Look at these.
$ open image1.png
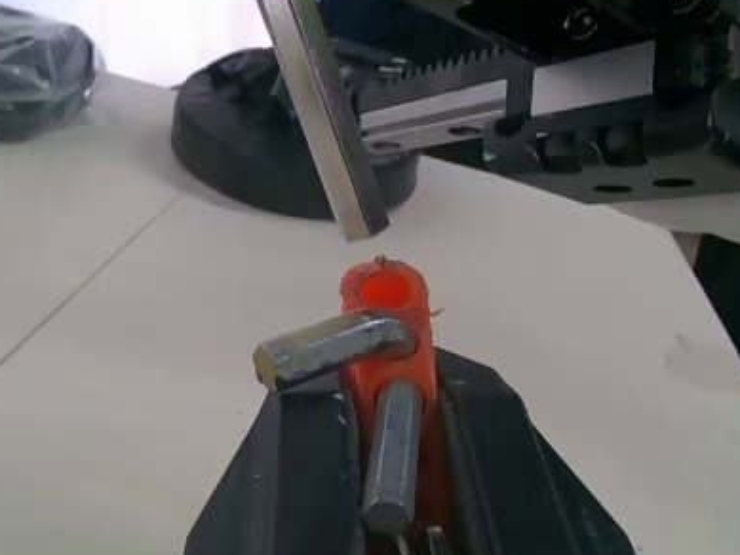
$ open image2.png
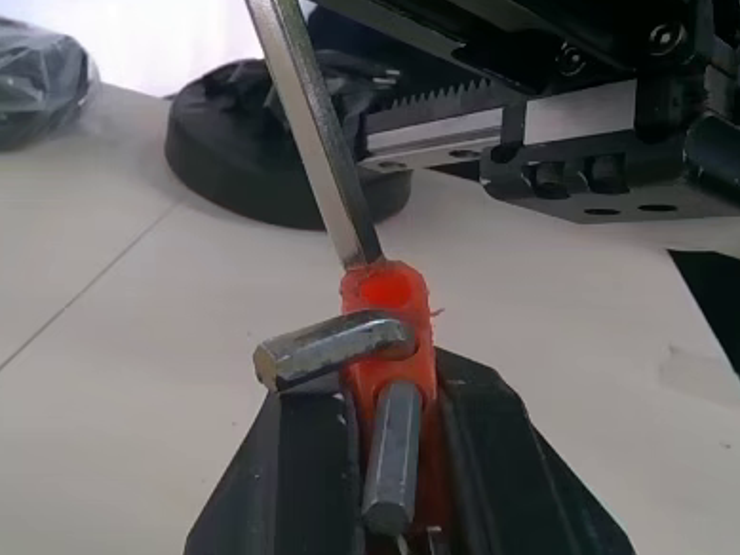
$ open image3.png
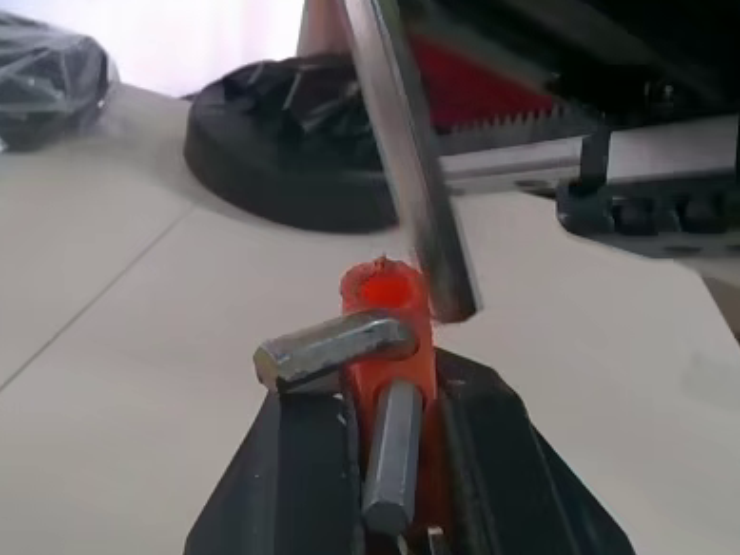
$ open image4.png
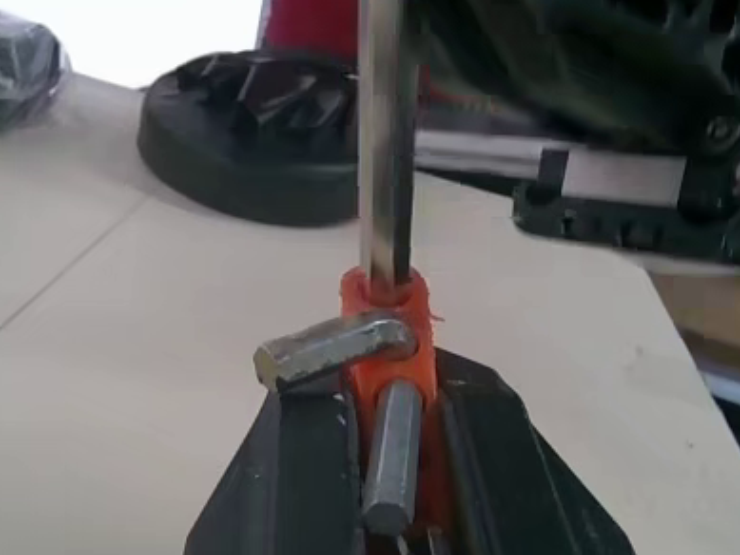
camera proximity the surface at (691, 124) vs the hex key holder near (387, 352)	The hex key holder near (387, 352)
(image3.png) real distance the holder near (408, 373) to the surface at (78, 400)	26.1 cm
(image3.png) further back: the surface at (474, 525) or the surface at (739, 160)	The surface at (739, 160)
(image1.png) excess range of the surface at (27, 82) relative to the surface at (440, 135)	33.7 cm
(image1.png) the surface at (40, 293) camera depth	36.2 cm
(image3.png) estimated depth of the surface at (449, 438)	7.6 cm
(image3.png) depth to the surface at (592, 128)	11.2 cm
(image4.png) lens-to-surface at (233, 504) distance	6.4 cm
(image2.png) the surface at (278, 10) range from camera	8.5 cm
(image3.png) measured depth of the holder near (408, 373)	8.0 cm
